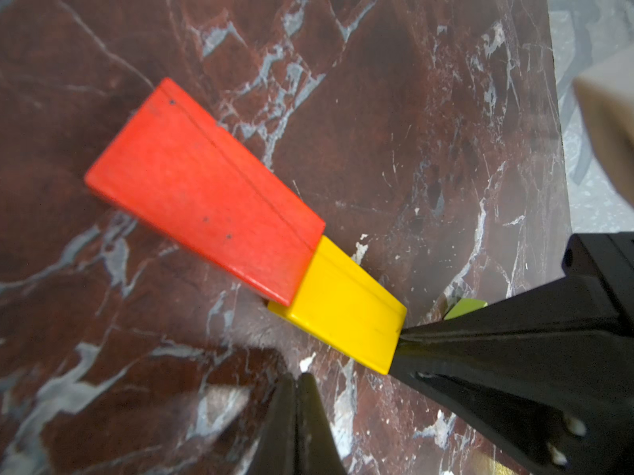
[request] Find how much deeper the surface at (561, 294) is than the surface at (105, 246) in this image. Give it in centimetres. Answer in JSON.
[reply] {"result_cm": 3.8}
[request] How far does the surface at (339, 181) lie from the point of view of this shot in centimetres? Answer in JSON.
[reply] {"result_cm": 11.6}
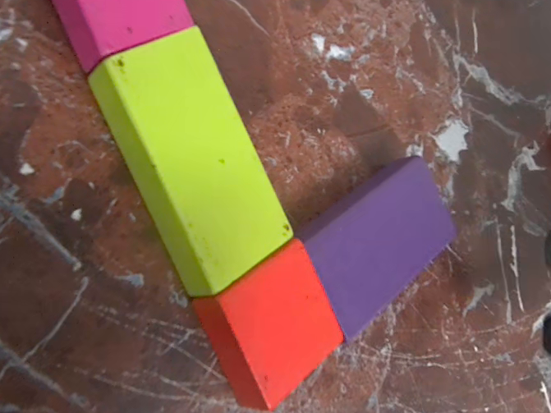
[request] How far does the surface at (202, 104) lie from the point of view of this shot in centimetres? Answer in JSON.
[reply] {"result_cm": 14.0}
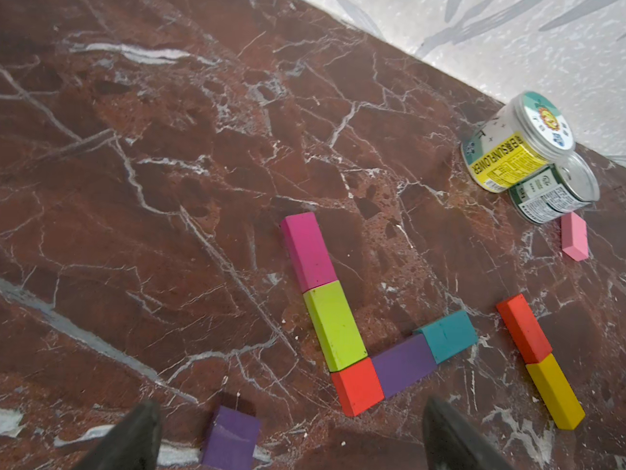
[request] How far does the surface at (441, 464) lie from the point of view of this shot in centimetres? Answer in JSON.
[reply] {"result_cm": 8.6}
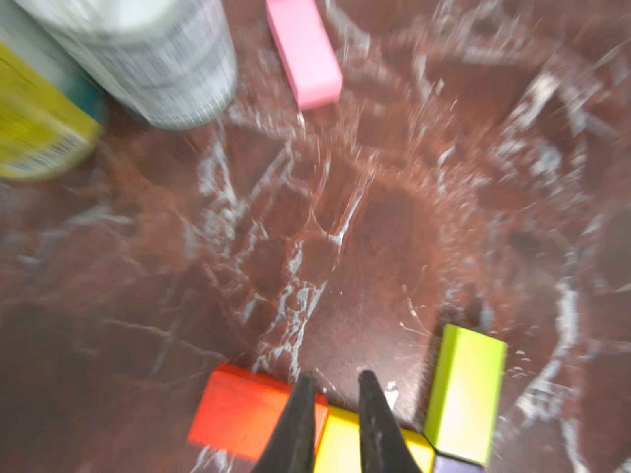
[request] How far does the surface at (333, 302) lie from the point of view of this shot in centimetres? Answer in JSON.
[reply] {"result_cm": 15.5}
